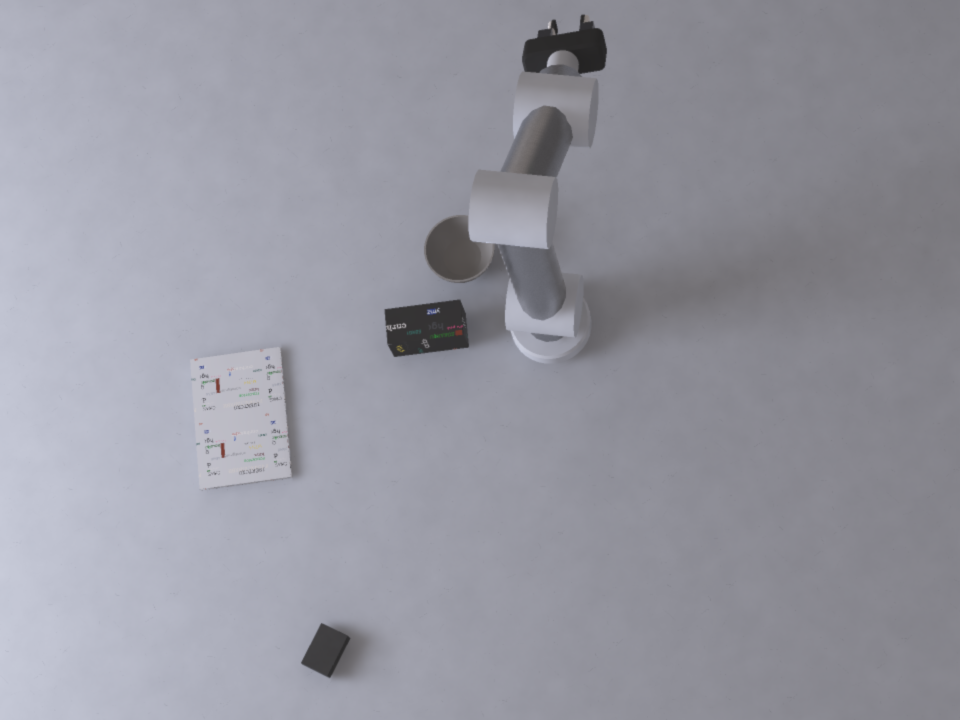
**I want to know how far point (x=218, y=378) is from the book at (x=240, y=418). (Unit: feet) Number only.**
0.3

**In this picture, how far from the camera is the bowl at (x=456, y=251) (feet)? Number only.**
12.6

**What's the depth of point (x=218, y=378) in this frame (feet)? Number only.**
12.6

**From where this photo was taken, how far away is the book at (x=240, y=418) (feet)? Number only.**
12.5

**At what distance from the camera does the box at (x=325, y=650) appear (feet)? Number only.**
12.0

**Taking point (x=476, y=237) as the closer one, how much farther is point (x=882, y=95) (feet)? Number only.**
2.0

